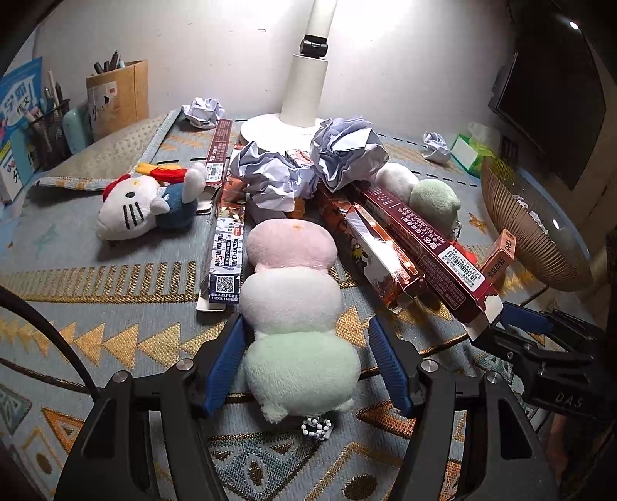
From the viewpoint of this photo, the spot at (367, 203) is 159 mm away.
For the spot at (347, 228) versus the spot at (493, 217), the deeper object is the spot at (493, 217).
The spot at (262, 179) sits 149 mm from the camera.
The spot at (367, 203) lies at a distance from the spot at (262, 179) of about 73 mm.
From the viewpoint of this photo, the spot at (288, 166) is 154 mm away.
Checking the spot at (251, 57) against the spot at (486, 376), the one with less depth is the spot at (486, 376).
